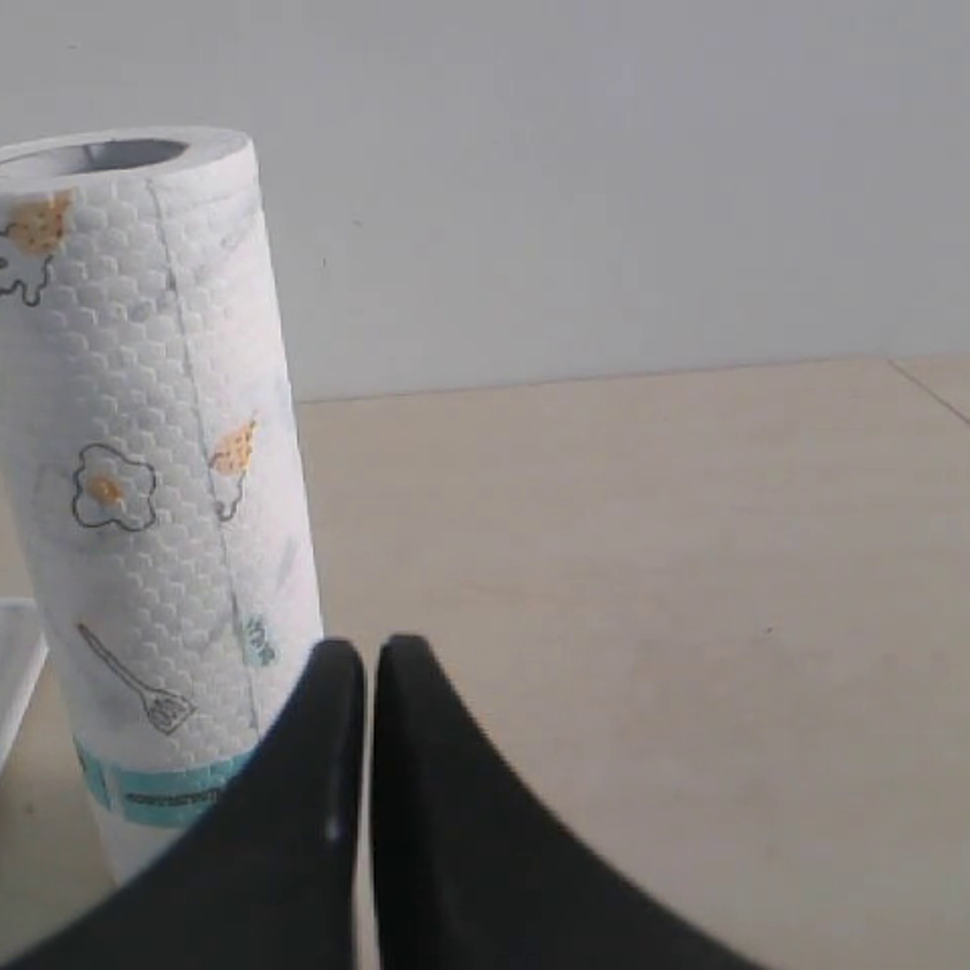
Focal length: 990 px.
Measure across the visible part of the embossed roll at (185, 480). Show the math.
Physical span ≈ 7.6 cm
Edge pixels: (18, 525), (298, 451)
Apparent span = √((298 - 18)² + (525 - 451)²) = 290 px
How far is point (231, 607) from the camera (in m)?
0.27
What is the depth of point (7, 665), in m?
0.46
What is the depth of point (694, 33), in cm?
59.7
